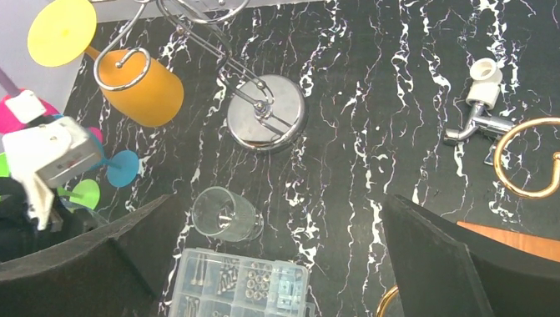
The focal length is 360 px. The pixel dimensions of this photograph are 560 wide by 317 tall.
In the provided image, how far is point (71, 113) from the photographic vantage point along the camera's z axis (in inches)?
31.91

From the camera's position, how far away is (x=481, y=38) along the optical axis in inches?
21.88

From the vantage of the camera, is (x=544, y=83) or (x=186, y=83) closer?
(x=544, y=83)

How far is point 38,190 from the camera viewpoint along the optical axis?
0.249m

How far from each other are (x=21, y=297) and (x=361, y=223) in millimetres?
503

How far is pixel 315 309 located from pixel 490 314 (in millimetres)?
480

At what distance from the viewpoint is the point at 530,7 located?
54.5 centimetres

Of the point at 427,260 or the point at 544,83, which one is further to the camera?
the point at 544,83

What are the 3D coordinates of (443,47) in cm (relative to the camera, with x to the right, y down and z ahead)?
(26.2, -17.7, 57.1)

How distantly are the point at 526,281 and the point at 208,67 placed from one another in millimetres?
714

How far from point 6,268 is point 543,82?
0.626 meters

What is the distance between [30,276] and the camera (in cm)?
6.7

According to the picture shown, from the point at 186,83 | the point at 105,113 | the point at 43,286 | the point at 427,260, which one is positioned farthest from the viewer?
the point at 105,113

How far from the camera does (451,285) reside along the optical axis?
0.088 metres

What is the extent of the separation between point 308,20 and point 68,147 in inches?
20.92

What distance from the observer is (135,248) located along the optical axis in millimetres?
106

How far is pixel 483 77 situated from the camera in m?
0.489

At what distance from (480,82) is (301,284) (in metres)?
0.375

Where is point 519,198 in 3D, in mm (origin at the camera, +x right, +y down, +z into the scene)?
(319, 54, 472)

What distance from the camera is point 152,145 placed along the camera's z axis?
0.705 m

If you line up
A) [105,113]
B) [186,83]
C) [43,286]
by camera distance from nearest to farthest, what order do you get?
[43,286]
[186,83]
[105,113]

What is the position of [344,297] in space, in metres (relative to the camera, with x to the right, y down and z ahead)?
(0.091, 0.195, 0.508)

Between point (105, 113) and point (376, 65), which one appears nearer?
point (376, 65)
